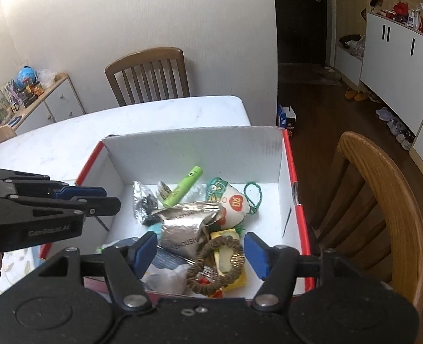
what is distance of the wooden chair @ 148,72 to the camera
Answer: About 1168 millimeters.
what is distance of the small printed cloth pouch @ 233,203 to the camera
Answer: About 287 millimeters.
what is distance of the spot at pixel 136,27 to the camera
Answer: About 1002 millimeters.
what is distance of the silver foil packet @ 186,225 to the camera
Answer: About 257 millimeters.
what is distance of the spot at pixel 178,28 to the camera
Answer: About 1028 millimeters.
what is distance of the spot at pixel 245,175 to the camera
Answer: About 350 millimeters.
